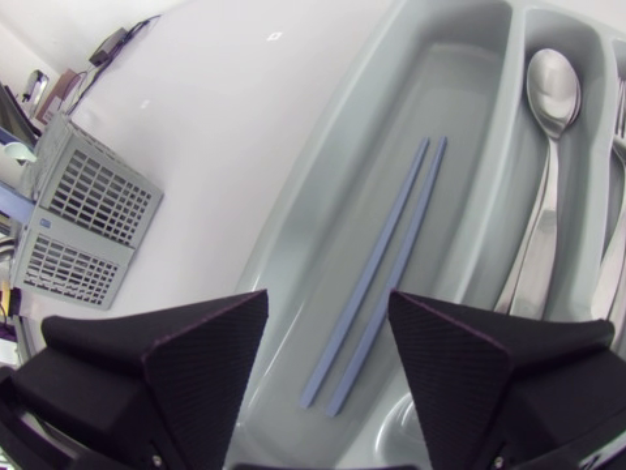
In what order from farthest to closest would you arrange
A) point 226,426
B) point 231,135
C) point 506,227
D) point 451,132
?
point 231,135 > point 451,132 > point 506,227 > point 226,426

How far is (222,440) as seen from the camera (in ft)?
0.255

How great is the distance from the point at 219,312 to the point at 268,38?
1.110ft

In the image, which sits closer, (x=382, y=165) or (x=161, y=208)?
(x=382, y=165)

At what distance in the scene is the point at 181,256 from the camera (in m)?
0.228

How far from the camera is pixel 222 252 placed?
211mm

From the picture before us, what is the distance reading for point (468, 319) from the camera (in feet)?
0.213

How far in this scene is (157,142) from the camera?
1.015 feet

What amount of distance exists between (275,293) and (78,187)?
18.5 centimetres

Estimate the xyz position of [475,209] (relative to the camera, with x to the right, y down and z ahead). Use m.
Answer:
(0.062, -0.009, 0.102)

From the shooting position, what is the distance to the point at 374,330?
149 mm

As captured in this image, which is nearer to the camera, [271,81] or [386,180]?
[386,180]

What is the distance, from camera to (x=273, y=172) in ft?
0.710

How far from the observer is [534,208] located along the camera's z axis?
0.127 metres

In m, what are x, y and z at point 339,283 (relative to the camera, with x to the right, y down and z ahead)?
(0.015, 0.028, 0.166)

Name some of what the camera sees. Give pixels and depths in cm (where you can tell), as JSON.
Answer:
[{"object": "spoon", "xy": [554, 98], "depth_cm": 12.5}, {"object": "fork", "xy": [621, 156]}]

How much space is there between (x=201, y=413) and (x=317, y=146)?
0.403 feet

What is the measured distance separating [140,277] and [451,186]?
0.267m
